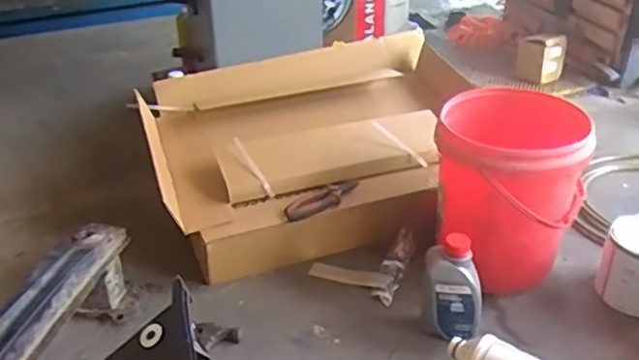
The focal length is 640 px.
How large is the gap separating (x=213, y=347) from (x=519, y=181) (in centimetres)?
59.8

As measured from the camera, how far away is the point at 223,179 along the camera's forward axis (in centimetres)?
121.7

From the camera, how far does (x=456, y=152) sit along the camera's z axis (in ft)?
3.690

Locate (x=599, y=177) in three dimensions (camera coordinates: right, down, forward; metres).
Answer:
(0.680, -0.006, 1.544)

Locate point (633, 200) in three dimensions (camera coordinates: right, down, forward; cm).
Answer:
(74.5, 4.9, 150.7)

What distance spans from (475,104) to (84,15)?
43.84 inches

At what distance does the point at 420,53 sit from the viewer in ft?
5.440

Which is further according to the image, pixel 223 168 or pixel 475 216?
pixel 223 168

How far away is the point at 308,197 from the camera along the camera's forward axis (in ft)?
4.122

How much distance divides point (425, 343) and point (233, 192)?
0.450m

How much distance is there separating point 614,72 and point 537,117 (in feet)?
3.223

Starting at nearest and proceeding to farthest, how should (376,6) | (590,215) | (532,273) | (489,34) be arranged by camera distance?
(532,273)
(590,215)
(376,6)
(489,34)

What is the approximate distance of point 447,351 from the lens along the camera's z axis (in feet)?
3.567

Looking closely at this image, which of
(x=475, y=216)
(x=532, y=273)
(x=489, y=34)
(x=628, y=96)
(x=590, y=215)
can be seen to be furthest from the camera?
(x=489, y=34)

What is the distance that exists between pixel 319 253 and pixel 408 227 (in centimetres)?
19.3

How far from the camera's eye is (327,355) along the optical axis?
1.097 meters

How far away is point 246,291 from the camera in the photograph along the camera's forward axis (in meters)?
1.211

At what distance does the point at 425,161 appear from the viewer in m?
1.389

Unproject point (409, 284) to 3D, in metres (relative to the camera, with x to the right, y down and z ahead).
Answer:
(0.174, 0.202, 1.233)

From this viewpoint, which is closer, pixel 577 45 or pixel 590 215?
pixel 590 215

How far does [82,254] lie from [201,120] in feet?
1.488

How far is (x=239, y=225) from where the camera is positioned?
3.897 ft

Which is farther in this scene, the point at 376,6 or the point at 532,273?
the point at 376,6
